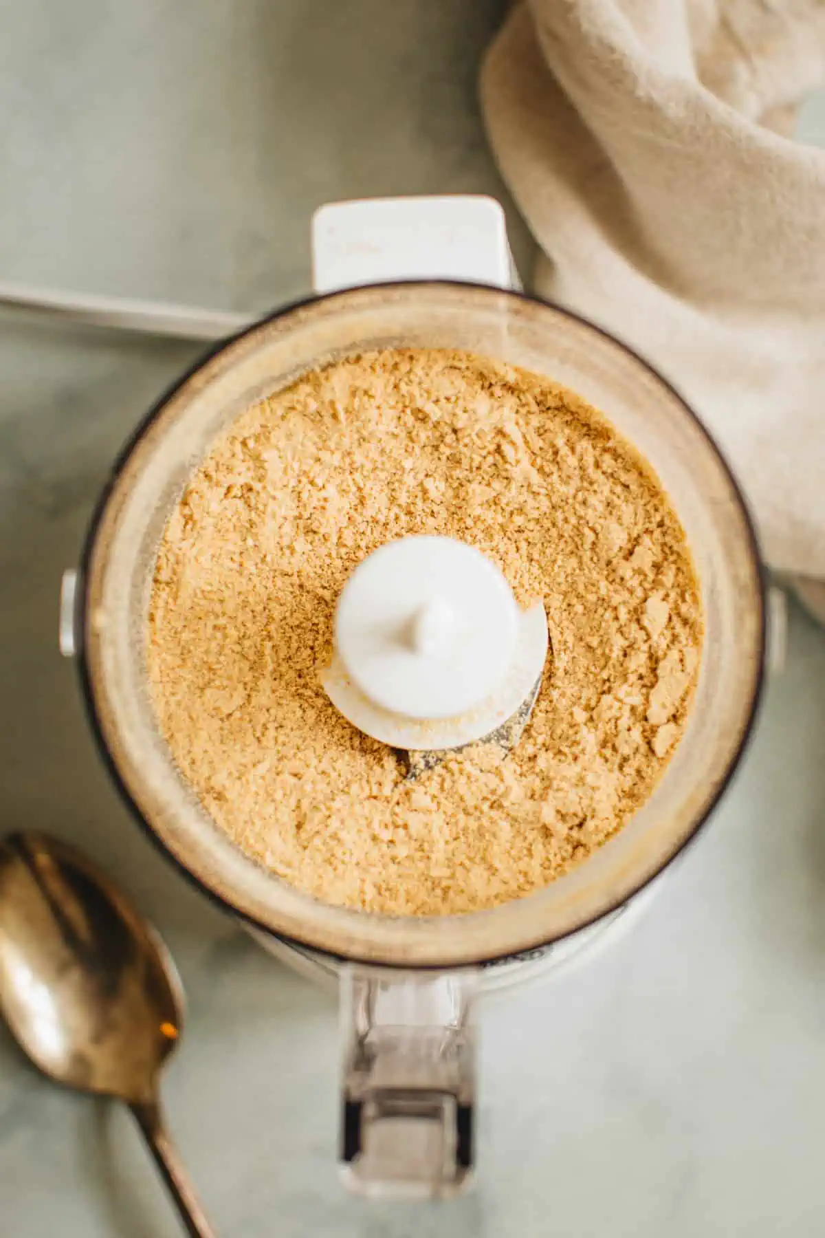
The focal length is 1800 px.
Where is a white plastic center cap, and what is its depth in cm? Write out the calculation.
Pixel: (427, 626)
Edges: (350, 576), (504, 677)
Apparent size = √((504 − 350)² + (677 − 576)²) = 184 px
Physical size ≈ 5.0 cm
Depth = focal length × physical size / apparent size = 1800 × 5.0 / 184 = 48.9 cm
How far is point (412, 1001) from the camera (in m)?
0.54
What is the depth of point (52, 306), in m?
0.69
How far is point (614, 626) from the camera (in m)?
0.51
